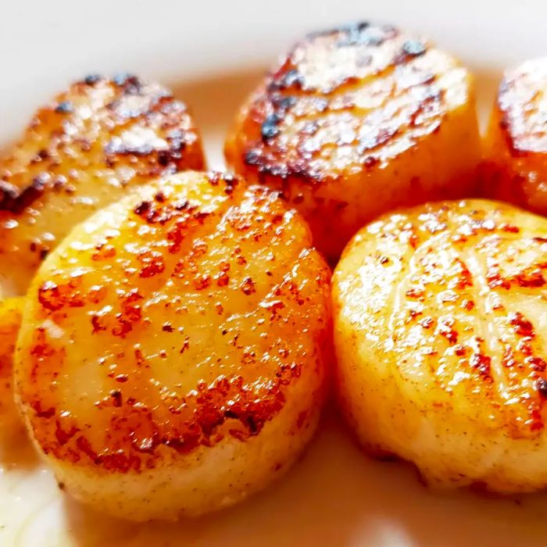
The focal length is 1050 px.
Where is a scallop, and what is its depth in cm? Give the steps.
Pixel: (176, 348)
Edges: (97, 507), (259, 188)
Apparent span = √((259 − 97)² + (507 − 188)²) = 358 px
Physical span ≈ 4.3 cm
Depth = focal length × physical span ÷ apparent span = 1050 × 4.3 ÷ 358 = 12.6 cm
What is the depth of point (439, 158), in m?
0.146
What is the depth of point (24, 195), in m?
0.151
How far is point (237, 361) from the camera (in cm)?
12.5
